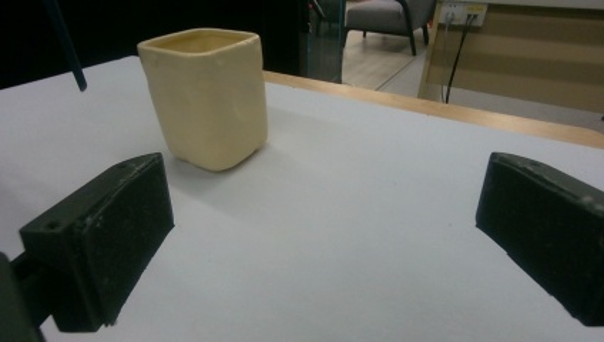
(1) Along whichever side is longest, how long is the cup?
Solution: 14.0 centimeters
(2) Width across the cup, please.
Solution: 9.9 centimeters
